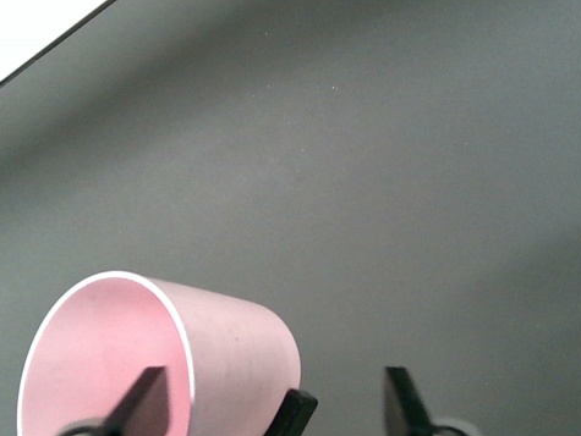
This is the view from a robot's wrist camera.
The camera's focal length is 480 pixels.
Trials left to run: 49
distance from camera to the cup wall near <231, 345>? 18.7 centimetres or so.
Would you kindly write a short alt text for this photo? A pink cup lies on its side on a grey surface beside the dark fingers of a gripper.
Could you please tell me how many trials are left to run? There are 49 trials left to run.
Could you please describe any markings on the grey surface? The grey surface is mostly plain, with a few tiny pale specks scattered across it.
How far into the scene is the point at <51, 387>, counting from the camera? Close to 20.8 centimetres.
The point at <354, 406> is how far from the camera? Around 59.0 centimetres.
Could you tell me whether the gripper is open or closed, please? It is open.
